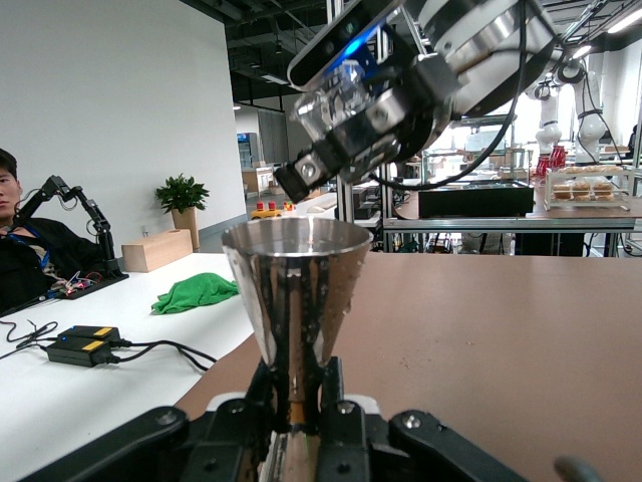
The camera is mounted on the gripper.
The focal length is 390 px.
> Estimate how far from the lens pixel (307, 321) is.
4.4 inches
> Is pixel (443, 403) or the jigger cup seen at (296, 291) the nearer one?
the jigger cup seen at (296, 291)
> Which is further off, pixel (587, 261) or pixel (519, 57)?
pixel (587, 261)
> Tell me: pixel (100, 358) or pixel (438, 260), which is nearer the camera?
pixel (100, 358)
